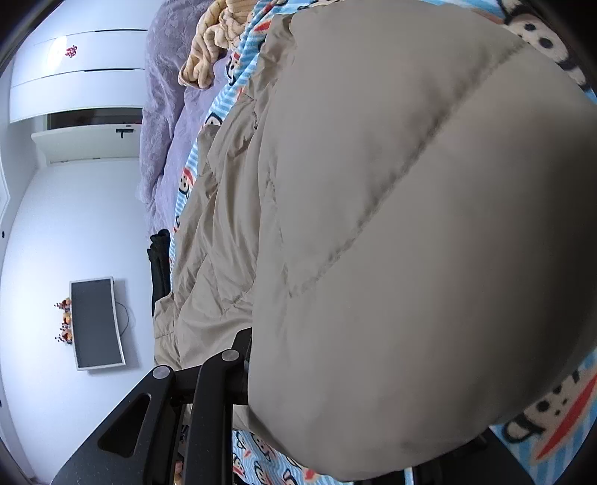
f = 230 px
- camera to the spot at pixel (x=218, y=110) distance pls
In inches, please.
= 13
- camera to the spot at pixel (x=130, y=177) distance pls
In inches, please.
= 82
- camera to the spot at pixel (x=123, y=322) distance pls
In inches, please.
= 52
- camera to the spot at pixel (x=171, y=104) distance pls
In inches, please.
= 24
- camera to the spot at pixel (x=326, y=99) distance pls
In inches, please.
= 3
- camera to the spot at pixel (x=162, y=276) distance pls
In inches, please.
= 27
